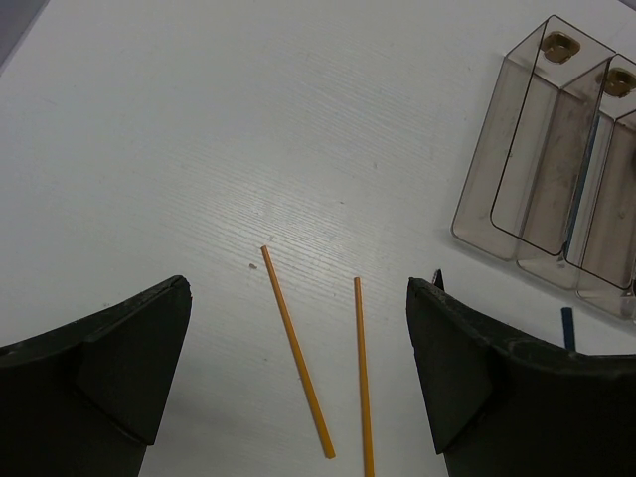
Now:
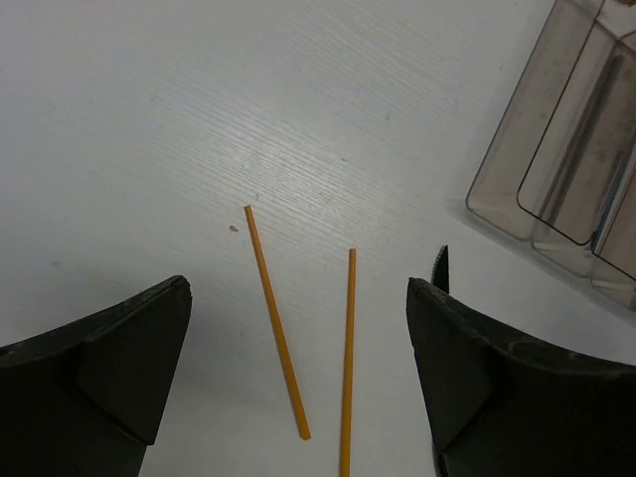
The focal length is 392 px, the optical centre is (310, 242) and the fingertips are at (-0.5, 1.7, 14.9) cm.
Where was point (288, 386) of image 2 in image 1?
[310, 407]
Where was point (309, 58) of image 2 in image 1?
[305, 124]
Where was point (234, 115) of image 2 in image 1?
[248, 174]
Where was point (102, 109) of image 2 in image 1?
[141, 176]
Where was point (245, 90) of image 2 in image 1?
[256, 153]
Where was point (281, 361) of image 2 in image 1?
[303, 383]
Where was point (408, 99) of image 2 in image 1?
[391, 150]
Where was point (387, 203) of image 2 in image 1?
[383, 236]
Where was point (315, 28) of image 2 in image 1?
[308, 101]
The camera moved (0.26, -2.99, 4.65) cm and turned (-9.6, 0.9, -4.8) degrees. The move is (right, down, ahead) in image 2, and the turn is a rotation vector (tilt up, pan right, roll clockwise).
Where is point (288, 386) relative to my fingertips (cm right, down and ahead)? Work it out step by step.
In image 1: (310, 407)
Lens distortion: small
With the camera's turn undone = (310, 407) rotated by (9.6, -0.9, 4.8) degrees = (294, 333)
Disparity in y = 333 - 386 = -53 px
Pixels from centre = 333 - 242 = 91 px
Depth = (focal length * move down - pixels from centre * move ahead) / disparity = (392 * (-2.99) - 91 * 4.65) / (-53) = (-1172.08 - 423.15) / (-53) = -1595.23 / (-53) = 30.1 cm
Right of the camera = (x - centre x) * depth / focal length = (288 - 310) * 30.1 / 392 = -1.7 cm
Down from the camera = (y - centre y) * depth / focal length = (386 - 242) * 30.1 / 392 = 11.1 cm
Offset = (right, down, depth) - fingertips = (-1.7, 11.1, 30.1) - (-0.5, 1.7, 14.9) = (-1.2, 9.4, 15.2) cm
Between the fingers? no
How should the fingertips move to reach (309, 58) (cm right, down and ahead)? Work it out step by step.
In image 1: (305, 124)
Lens distortion: small, but the point shifts too little to triangulate reliably
Depth by eye ~ 30.0 cm
Right of the camera = (x - centre x) * depth / focal length = (309 - 310) * 30.0 / 392 = -0.1 cm
Down from the camera = (y - centre y) * depth / focal length = (58 - 242) * 30.0 / 392 = -14.1 cm
Offset = (right, down, depth) - fingertips = (-0.1, -14.1, 30.0) - (-0.5, 1.7, 14.9) = (0.4, -15.8, 15.1) cm
Between the fingers? no
